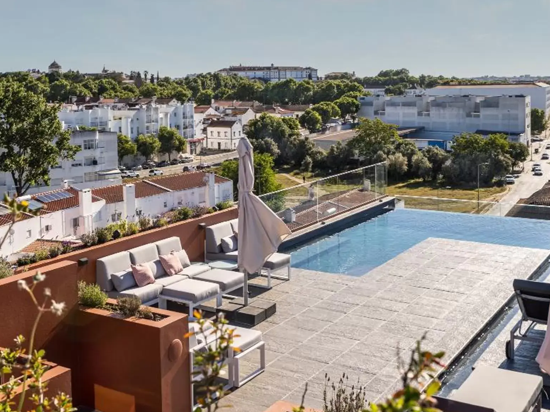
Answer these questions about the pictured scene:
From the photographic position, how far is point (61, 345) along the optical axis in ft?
21.4

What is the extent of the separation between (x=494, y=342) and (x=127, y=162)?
5745 cm

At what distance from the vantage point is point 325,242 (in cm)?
1280

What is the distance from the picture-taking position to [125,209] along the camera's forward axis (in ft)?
67.3

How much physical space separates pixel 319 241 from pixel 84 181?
1500 inches

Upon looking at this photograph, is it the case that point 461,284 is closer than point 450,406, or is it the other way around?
point 450,406

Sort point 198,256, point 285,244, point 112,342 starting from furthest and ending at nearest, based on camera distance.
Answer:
point 285,244 → point 198,256 → point 112,342

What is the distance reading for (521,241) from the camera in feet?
42.8

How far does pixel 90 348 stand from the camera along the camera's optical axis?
6.45 meters

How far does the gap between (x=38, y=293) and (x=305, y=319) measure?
3.69m

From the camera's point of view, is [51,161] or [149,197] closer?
[149,197]

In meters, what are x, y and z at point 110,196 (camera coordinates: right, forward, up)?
(-5.57, 22.46, 0.33)

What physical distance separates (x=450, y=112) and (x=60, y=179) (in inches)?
1695

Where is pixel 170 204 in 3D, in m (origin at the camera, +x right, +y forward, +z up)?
(-3.91, 25.14, 0.05)

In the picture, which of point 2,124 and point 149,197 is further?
point 2,124

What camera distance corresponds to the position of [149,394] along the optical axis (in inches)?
243

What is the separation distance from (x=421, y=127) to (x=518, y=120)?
10255 millimetres

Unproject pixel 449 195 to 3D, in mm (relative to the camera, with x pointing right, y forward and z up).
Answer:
(11580, 46576, 701)

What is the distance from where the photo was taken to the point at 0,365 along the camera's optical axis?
9.99ft

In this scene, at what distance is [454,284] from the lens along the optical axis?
10.1 meters

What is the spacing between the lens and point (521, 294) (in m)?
7.70

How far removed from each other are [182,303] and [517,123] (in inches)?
2594

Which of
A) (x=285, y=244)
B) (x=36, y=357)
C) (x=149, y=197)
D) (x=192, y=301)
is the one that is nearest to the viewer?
(x=36, y=357)
